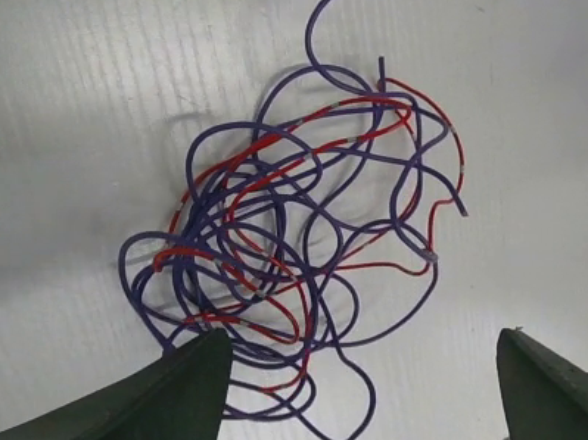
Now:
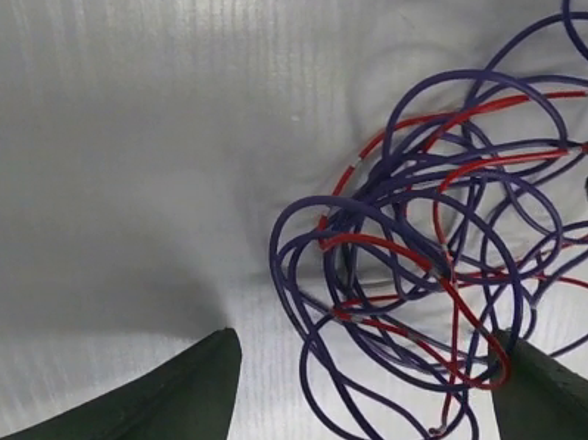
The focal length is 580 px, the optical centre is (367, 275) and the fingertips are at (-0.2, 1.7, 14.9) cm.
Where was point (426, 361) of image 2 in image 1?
[272, 348]
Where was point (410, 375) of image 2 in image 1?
[258, 361]
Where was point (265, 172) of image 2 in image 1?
[104, 226]
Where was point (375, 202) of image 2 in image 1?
[201, 234]
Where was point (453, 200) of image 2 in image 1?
[250, 225]
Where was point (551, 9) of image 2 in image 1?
[298, 65]
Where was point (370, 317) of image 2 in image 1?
[221, 322]
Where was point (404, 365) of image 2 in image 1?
[257, 356]
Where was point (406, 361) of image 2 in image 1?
[259, 353]
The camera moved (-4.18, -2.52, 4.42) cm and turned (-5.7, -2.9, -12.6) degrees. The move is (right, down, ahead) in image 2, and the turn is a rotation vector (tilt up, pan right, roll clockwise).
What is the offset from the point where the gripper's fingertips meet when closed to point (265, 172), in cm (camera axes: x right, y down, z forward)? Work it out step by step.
In image 1: (104, 226)
Lens distortion: small
Without the rotation = (104, 226) rotated by (5.7, 2.9, 12.6) degrees = (157, 116)
Disparity in x = 157 - 265 = -108 px
Pixels from centre = 157 - 367 = -210 px
Depth = (focal length × move right - pixels from centre × move ahead) / disparity = (580 × (-4.18) - (-210) × 4.42) / (-108) = (-2424.4 - (-928.2)) / (-108) = -1496.2 / (-108) = 13.9 cm
Right of the camera = (x - centre x) × depth / focal length = (265 - 367) × 13.9 / 580 = -2.4 cm
Down from the camera = (y - centre y) × depth / focal length = (172 - 275) × 13.9 / 580 = -2.5 cm
Offset = (right, down, depth) - fingertips = (-2.4, -2.5, 13.9) - (-0.2, 1.7, 14.9) = (-2.2, -4.2, -1.0) cm
Between the fingers? no
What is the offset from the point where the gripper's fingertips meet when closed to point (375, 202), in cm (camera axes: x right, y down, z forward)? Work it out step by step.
In image 1: (201, 234)
Lens distortion: small
Without the rotation = (201, 234) rotated by (5.7, 2.9, 12.6) degrees = (249, 144)
Disparity in x = 249 - 375 = -126 px
Pixels from centre = 249 - 367 = -118 px
Depth = (focal length × move right - pixels from centre × move ahead) / disparity = (580 × (-4.18) - (-118) × 4.42) / (-126) = (-2424.4 - (-521.56)) / (-126) = -1902.84 / (-126) = 15.1 cm
Right of the camera = (x - centre x) × depth / focal length = (375 - 367) × 15.1 / 580 = 0.2 cm
Down from the camera = (y - centre y) × depth / focal length = (202 - 275) × 15.1 / 580 = -1.9 cm
Offset = (right, down, depth) - fingertips = (0.2, -1.9, 15.1) - (-0.2, 1.7, 14.9) = (0.4, -3.6, 0.2) cm
Between the fingers? no
